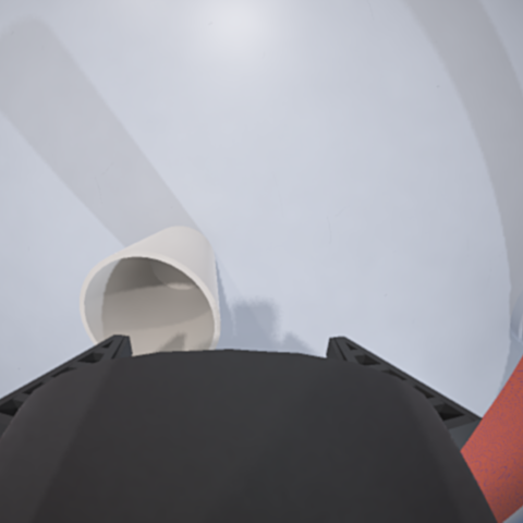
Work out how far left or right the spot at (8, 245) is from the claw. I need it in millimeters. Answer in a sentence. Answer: In the left-right direction, the spot at (8, 245) is displaced from the claw by 216 mm to the left.
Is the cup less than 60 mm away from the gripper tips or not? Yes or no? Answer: no
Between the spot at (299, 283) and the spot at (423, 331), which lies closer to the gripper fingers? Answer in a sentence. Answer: Between the spot at (423, 331) and the spot at (299, 283), the end-of-arm tool is nearest to the spot at (299, 283).
